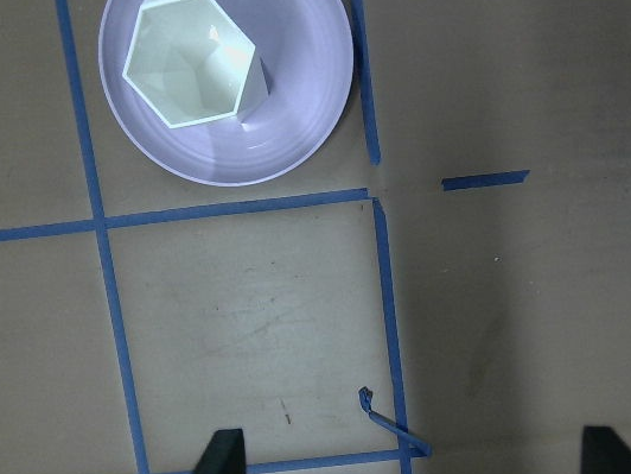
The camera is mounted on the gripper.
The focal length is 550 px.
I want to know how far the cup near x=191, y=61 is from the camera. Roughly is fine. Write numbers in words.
Forty-three centimetres
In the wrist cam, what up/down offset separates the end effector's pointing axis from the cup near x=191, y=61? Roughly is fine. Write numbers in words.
Up seventeen centimetres
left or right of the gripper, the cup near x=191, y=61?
Left
